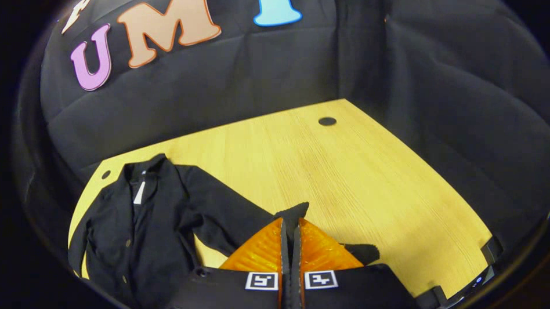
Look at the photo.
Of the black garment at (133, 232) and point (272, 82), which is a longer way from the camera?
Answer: Point (272, 82).
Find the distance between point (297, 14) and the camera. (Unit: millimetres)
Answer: Roughly 486 millimetres.
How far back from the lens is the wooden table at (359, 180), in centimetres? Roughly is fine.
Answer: Roughly 35 centimetres.
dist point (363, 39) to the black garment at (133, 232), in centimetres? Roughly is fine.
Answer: Roughly 101 centimetres.
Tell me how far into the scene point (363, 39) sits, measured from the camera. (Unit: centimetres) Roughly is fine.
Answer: Roughly 56 centimetres.
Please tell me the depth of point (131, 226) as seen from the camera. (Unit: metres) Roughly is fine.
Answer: Roughly 0.31 metres.
